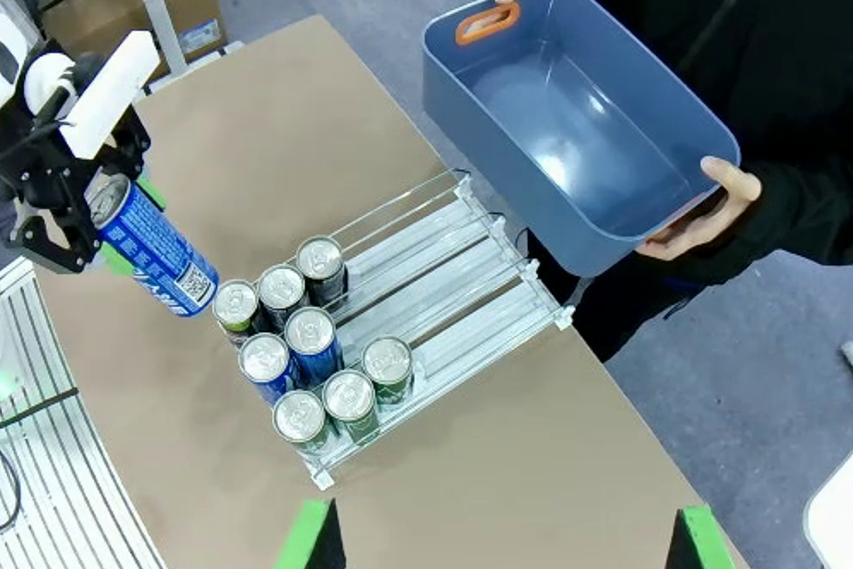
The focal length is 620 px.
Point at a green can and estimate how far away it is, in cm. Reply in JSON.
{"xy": [348, 391], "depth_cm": 59.4}
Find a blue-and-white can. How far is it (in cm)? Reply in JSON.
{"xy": [177, 275], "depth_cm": 43.2}
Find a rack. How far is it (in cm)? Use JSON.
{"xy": [439, 278], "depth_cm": 79.3}
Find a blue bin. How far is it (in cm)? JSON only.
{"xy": [554, 100], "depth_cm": 62.6}
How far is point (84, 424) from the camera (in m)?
0.782
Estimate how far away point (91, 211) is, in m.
0.365
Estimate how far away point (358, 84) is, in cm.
88.1
